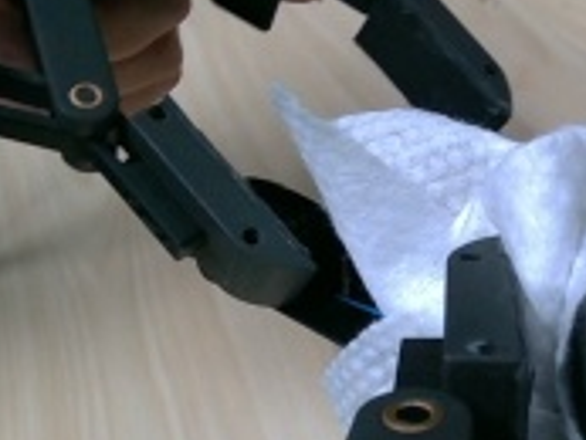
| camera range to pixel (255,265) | 13.4 centimeters |
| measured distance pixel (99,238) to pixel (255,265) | 20.8 centimeters |
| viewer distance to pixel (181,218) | 14.1 centimeters |
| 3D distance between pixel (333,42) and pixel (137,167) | 22.8 centimeters |
